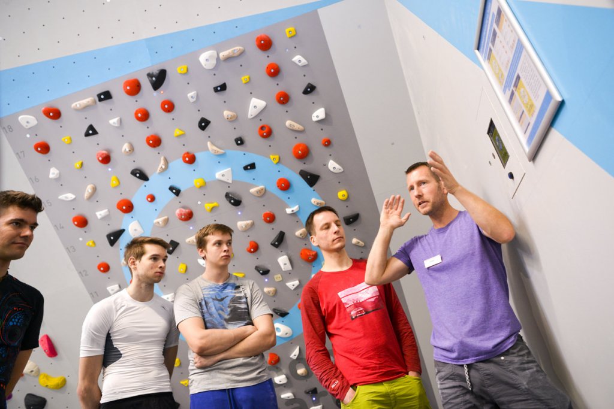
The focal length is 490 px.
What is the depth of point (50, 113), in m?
3.467
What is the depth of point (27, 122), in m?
3.506
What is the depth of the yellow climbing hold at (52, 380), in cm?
353.9
